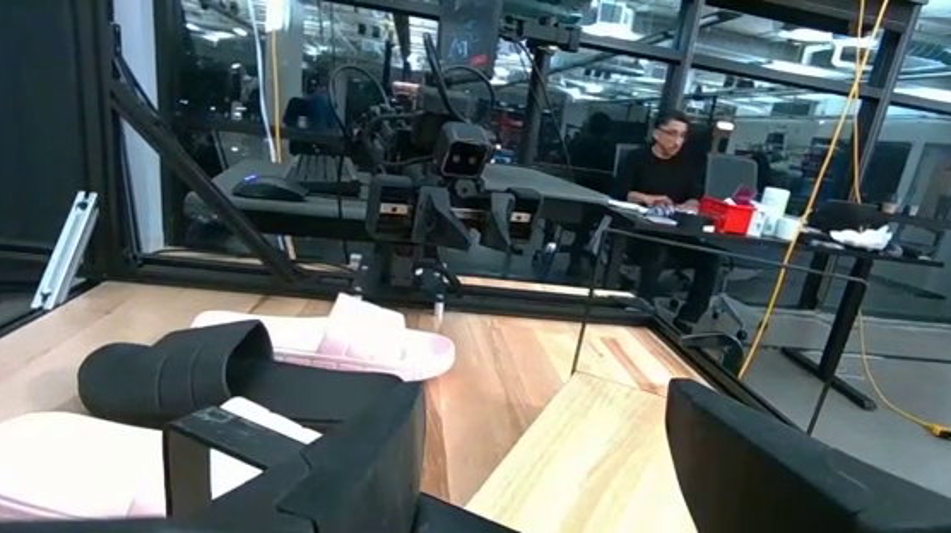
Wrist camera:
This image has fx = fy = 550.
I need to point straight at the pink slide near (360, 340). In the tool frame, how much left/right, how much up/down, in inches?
Left by 5.6 inches / down by 6.0 inches
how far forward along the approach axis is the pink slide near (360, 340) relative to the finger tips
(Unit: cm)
37.3 centimeters
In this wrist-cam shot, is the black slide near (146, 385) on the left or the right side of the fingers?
Left
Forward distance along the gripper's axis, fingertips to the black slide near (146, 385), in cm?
25.5 centimeters
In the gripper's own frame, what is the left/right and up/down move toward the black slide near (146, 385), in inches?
Left by 10.5 inches / down by 5.3 inches
